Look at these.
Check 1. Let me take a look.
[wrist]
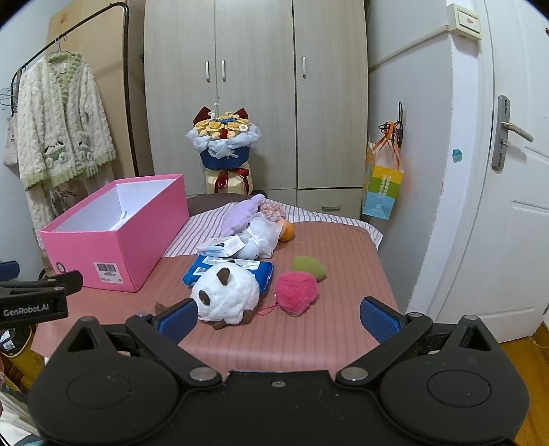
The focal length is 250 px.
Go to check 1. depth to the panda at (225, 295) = 28.3 cm
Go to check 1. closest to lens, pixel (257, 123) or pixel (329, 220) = pixel (329, 220)
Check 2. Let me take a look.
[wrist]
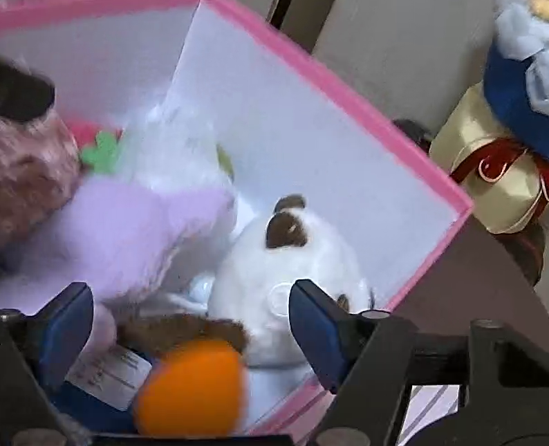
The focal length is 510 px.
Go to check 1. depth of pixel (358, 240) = 50.3 cm
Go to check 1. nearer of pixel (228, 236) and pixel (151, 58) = pixel (228, 236)
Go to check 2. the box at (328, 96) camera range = 26.8 cm
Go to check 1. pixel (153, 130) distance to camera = 103.2 cm
